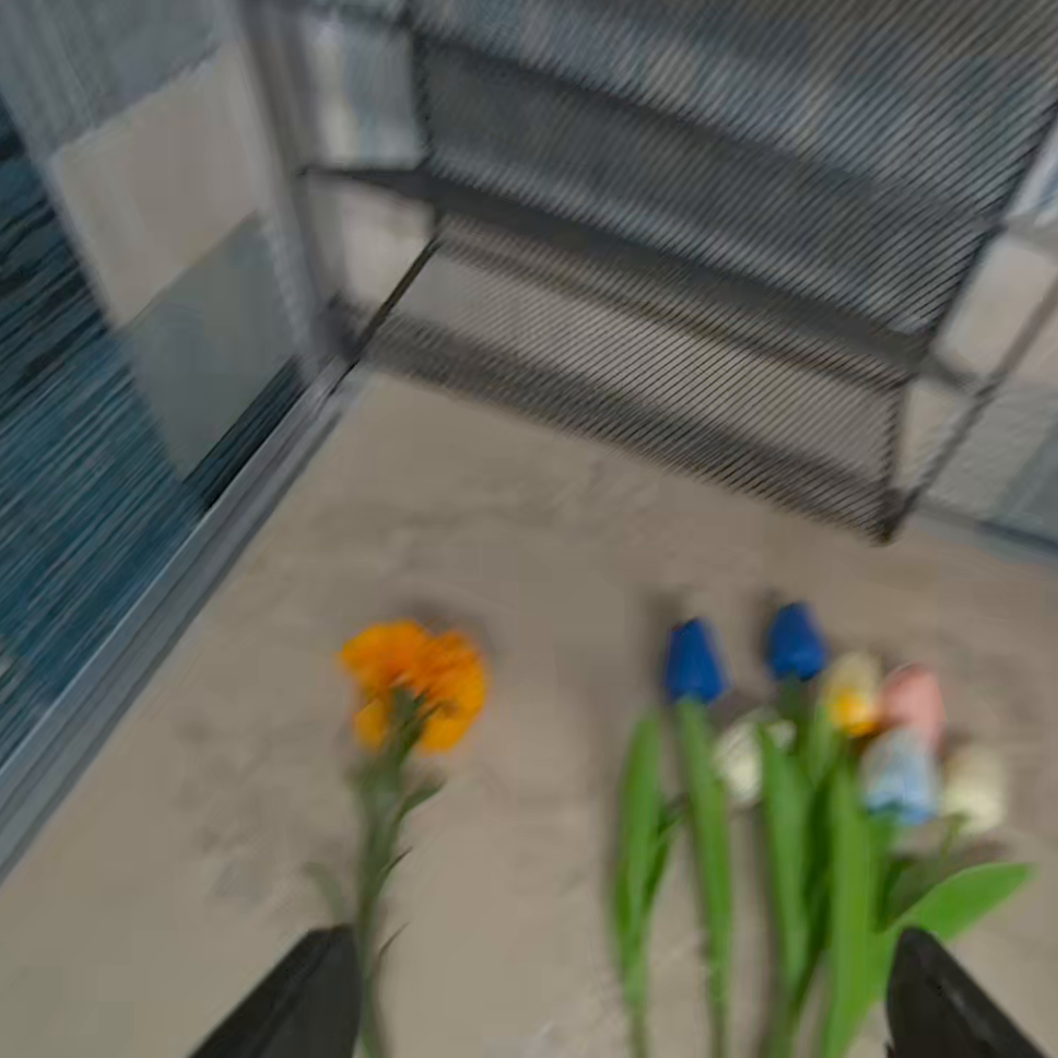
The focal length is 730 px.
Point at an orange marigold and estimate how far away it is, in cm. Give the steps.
Location: (391, 657)
Endpoints: (405, 620), (430, 752)
Apparent size = √((430 - 405)² + (752 - 620)²) = 134 px
Physical size ≈ 6.6 cm
Distance = focal length × physical size / apparent size = 730 × 6.6 / 134 = 36.0 cm
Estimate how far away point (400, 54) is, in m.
0.406
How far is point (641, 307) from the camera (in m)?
0.484
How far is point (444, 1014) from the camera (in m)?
0.314
